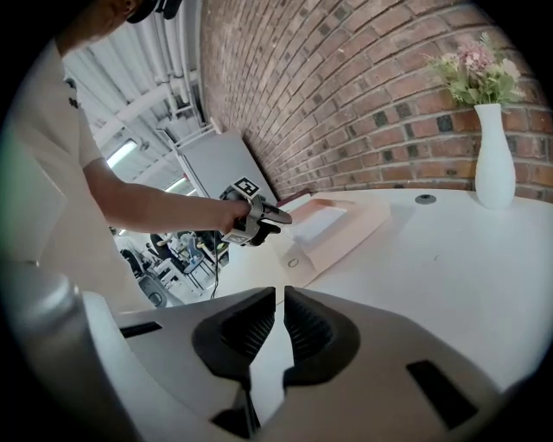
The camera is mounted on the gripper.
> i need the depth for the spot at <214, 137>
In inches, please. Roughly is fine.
39 inches
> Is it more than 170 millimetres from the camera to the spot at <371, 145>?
Yes
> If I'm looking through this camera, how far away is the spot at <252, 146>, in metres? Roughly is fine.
1.17 metres
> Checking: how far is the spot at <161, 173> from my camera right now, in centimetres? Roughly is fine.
315 centimetres
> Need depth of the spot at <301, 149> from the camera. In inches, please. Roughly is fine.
27 inches
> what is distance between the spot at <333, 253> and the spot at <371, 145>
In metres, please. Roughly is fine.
0.42 metres
